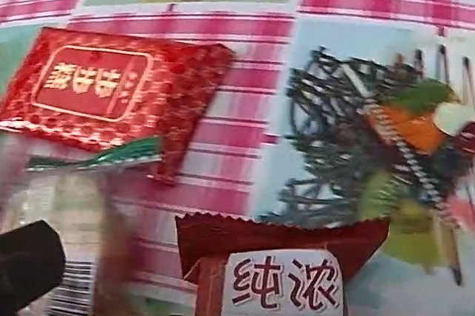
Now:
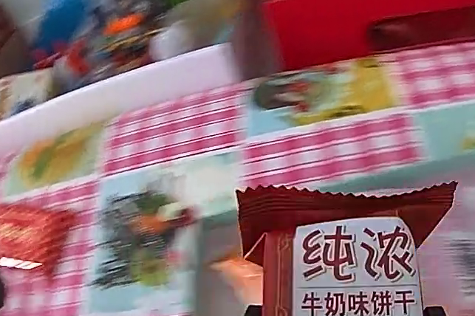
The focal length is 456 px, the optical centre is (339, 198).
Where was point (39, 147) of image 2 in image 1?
out of view
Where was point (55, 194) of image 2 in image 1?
[191, 19]
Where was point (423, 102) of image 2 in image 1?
out of view
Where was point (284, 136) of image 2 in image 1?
out of view
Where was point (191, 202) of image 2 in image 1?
out of view
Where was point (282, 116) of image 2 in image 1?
out of view
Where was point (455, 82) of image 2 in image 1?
out of view
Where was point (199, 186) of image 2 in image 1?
out of view
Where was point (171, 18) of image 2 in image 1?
out of view
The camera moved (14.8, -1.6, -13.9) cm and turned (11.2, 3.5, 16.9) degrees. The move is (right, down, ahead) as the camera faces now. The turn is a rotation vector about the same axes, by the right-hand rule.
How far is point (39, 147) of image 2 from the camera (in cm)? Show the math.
Same point in image 1: out of view, so can't triangulate
Estimated depth ~ 37.2 cm
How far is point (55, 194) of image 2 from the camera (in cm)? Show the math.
Same point in image 1: (191, 19)
Lens distortion: too large to triangulate
Estimated depth ~ 33.4 cm
